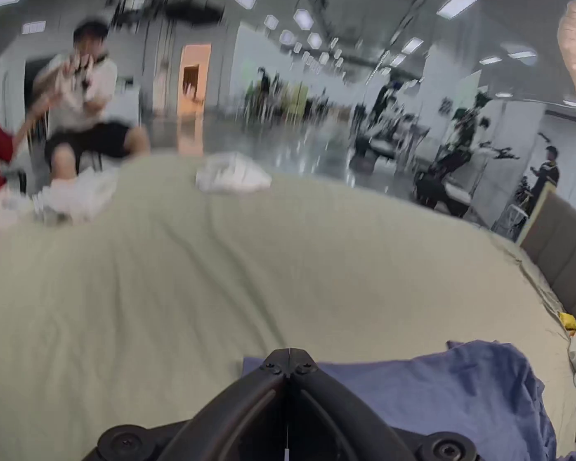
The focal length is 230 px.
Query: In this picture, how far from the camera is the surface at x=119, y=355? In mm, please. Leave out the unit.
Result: 227
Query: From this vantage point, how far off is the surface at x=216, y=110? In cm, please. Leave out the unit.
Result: 595.7
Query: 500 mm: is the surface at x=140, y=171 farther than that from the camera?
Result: yes
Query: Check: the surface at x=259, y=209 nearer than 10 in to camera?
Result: no
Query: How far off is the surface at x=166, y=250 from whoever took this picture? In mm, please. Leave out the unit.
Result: 423
